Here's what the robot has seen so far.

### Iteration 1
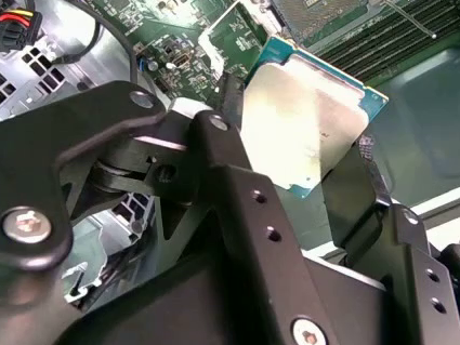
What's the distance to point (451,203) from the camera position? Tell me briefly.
In camera coordinates, point (451,203) has a depth of 8.3 inches.

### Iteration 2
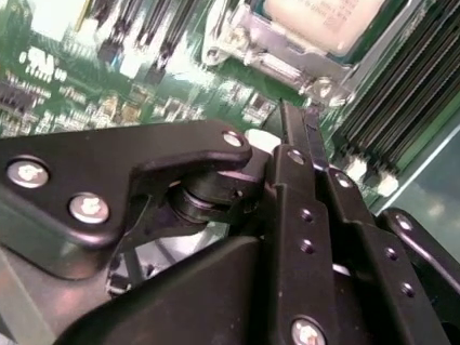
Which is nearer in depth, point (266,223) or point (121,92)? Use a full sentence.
In the comparison between point (266,223) and point (121,92), the closer to the camera is point (266,223).
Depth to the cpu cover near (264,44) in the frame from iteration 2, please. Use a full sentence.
The distance from the camera to the cpu cover near (264,44) in the frame from iteration 2 is 7.2 inches.
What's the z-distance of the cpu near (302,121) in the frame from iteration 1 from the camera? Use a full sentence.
Relative to the camera, the cpu near (302,121) in the frame from iteration 1 sits at a depth of 5.6 inches.
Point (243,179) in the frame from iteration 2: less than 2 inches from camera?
no
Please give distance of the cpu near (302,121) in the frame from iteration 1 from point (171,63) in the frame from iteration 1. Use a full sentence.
Between the cpu near (302,121) in the frame from iteration 1 and point (171,63) in the frame from iteration 1, the distance is 8.6 inches.
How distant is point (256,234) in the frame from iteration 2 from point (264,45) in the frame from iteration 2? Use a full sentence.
The distance of point (264,45) in the frame from iteration 2 from point (256,234) in the frame from iteration 2 is about 4.3 inches.
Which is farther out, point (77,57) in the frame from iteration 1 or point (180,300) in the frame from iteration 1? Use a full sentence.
As for point (77,57) in the frame from iteration 1 and point (180,300) in the frame from iteration 1, the farther away is point (77,57) in the frame from iteration 1.
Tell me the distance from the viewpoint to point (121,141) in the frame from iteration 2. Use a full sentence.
Looking through the camera, point (121,141) in the frame from iteration 2 is about 3.6 inches away.
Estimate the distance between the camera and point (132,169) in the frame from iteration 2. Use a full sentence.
Point (132,169) in the frame from iteration 2 appears at a camera distance of 3.4 inches.
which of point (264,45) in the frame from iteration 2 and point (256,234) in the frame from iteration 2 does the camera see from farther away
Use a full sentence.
Comparing how far point (264,45) in the frame from iteration 2 and point (256,234) in the frame from iteration 2 are from the camera, the farther is point (264,45) in the frame from iteration 2.
